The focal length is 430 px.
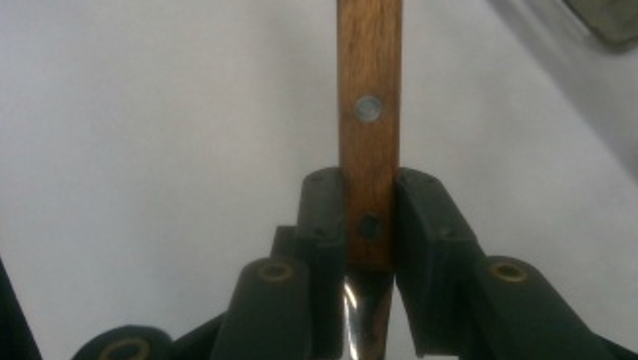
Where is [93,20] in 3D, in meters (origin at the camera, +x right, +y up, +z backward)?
(-0.098, 0.070, -0.187)

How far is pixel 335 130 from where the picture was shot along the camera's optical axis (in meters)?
0.168

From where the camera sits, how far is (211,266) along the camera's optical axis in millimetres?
162

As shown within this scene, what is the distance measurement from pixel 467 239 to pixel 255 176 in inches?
4.36

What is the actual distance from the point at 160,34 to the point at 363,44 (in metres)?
0.132

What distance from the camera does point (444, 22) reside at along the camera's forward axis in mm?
172

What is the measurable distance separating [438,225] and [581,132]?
0.120 m

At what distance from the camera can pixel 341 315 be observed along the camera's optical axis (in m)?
0.072

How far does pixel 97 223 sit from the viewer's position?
0.554 feet

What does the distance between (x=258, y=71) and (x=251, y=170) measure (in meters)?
0.041

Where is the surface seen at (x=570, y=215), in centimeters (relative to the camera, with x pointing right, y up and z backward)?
(9.2, -1.3, -15.3)

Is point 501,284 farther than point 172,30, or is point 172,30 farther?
point 172,30

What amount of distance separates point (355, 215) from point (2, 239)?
158 mm

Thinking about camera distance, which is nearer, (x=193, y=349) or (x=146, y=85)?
(x=193, y=349)

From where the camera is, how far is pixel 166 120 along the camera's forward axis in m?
0.175

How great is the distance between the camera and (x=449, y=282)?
6.9 centimetres

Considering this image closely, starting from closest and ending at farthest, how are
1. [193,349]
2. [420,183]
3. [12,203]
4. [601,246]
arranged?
[193,349] < [420,183] < [601,246] < [12,203]

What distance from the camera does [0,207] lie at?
174 mm

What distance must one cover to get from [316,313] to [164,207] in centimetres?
11.4

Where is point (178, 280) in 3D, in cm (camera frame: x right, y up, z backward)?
(-5.3, -3.8, -16.2)

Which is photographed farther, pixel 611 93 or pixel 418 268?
pixel 611 93

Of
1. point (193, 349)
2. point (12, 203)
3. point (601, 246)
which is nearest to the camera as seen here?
point (193, 349)

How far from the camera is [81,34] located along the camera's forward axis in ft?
0.611
